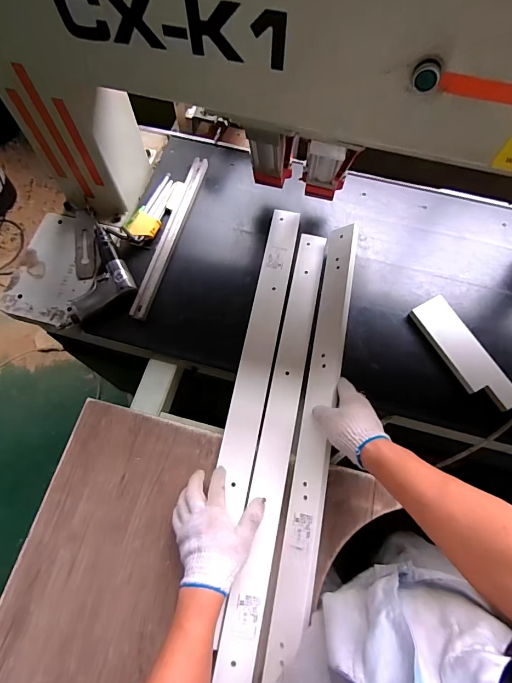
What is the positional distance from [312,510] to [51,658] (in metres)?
0.442

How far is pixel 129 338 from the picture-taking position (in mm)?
712

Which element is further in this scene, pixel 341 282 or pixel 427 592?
pixel 341 282

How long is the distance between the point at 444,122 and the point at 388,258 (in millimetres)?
317

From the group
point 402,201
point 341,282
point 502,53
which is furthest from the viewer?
point 402,201

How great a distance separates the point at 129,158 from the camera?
75.9 centimetres

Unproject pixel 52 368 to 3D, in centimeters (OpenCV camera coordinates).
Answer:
(-82.7, 11.4, 146.3)

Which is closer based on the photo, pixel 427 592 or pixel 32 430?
pixel 427 592

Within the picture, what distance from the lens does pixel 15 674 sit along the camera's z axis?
49.4cm

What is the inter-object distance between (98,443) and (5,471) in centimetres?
105.1

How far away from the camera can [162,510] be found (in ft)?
1.919

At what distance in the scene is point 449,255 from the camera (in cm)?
76.0

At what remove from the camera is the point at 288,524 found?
551mm

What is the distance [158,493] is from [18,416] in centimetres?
113.7

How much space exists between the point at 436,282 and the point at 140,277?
0.602m

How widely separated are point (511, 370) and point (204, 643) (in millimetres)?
664

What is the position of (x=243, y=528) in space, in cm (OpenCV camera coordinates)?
(-1.7, 26.3, 49.1)

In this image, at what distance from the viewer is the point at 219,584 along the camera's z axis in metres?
0.449

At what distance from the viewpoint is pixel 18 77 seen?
22.34 inches

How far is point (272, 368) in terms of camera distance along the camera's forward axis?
25.96 inches

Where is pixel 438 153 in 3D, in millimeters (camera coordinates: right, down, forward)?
(248, -253, 505)

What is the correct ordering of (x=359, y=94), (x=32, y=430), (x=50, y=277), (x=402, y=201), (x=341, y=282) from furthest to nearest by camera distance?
(x=32, y=430), (x=402, y=201), (x=50, y=277), (x=341, y=282), (x=359, y=94)

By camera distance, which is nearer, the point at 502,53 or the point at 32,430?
the point at 502,53
